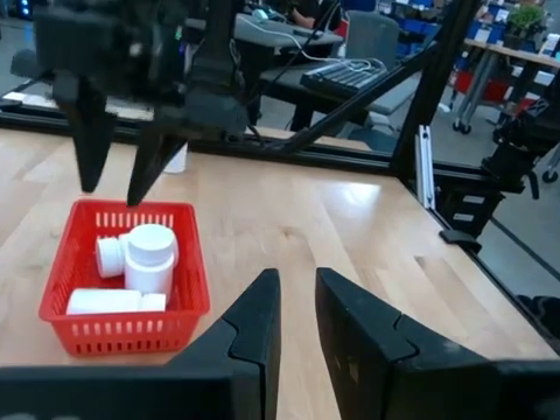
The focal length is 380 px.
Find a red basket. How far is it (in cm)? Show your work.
Position in the image: (141, 331)
Edge pixels: (49, 277), (204, 277)
Span in pixels = 204 - 49 = 155 px
Actual span ≈ 11.5 cm
Distance from the camera = focal length × actual span / span in pixels = 380 × 11.5 / 155 = 28.2 cm
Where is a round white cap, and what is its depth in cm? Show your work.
Position in the image: (152, 238)
Edge pixels: (128, 248), (175, 240)
Span in pixels = √((175 - 128)² + (248 - 240)²) = 48 px
Actual span ≈ 3.8 cm
Distance from the camera = focal length × actual span / span in pixels = 380 × 3.8 / 48 = 30.1 cm
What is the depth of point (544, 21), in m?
3.56
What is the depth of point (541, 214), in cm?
270.1
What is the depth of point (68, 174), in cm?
51.4
